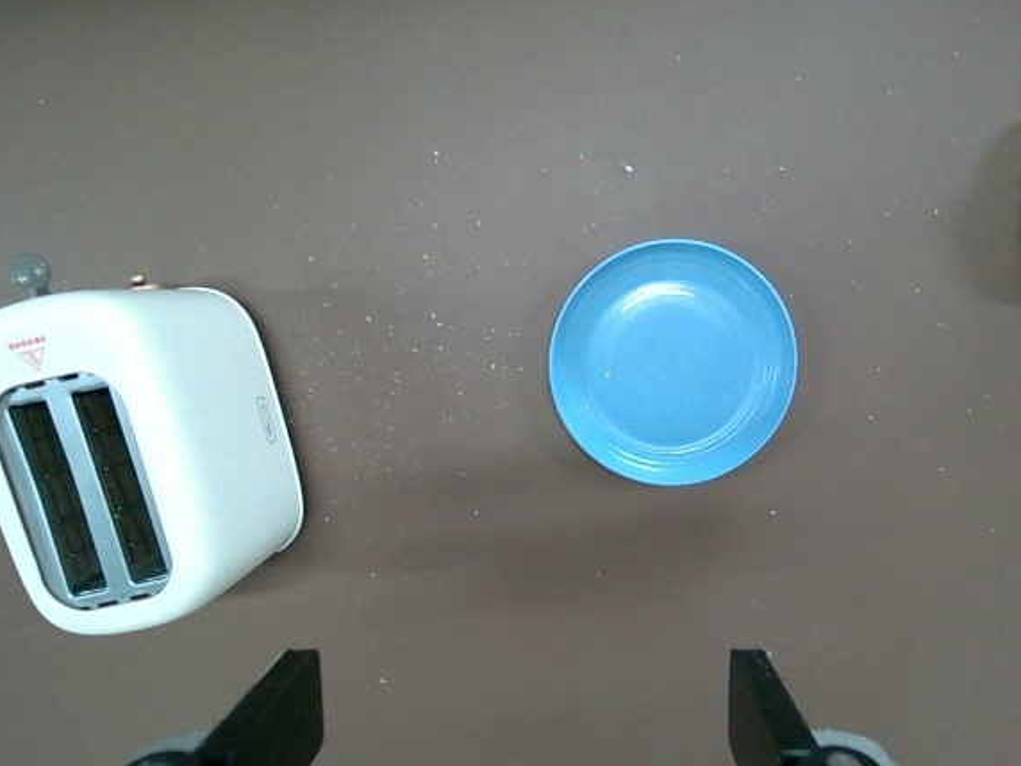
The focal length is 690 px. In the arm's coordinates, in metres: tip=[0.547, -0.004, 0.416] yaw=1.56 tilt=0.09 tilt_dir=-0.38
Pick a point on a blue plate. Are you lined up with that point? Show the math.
Blue plate: pixel (675, 363)
Going straight down, the gripper lands at: (575, 393)
Offset right in the image ~ 0.082 m
Offset up in the image ~ 0.023 m
Image right, in the arm's axes = (cos(yaw), sin(yaw)) = (cos(1.56), sin(1.56)) = (0.011, 1.000)
Image up, in the arm's axes = (-sin(yaw), cos(yaw)) = (-1.000, 0.011)
Move = offset right * image right + offset up * image up = 0.082 * (0.011, 1.000) + 0.023 * (-1.000, 0.011) = (-0.022, 0.082) m
Goal = tip + move = (0.547, -0.004) + (-0.022, 0.082) = (0.525, 0.078) m
Distance to move = sqrt((-0.022)**2 + 0.082**2) = 0.085 m
Lined up (within 0.02 m)? 0.085 >= 0.02, so no
